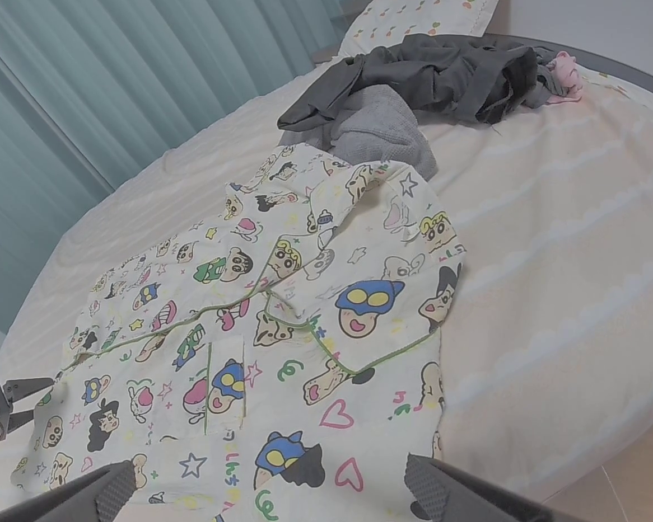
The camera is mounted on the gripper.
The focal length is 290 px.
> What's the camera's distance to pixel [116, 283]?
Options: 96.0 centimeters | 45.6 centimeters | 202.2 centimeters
45.6 centimeters
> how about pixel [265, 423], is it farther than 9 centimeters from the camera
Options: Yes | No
Yes
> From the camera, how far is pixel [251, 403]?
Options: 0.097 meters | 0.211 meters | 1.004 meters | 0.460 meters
0.211 meters
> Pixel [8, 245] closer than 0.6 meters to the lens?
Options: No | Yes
No
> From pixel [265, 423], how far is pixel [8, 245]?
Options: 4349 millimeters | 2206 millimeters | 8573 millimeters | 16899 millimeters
2206 millimeters
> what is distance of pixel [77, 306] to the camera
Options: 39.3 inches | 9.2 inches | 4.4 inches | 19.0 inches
19.0 inches
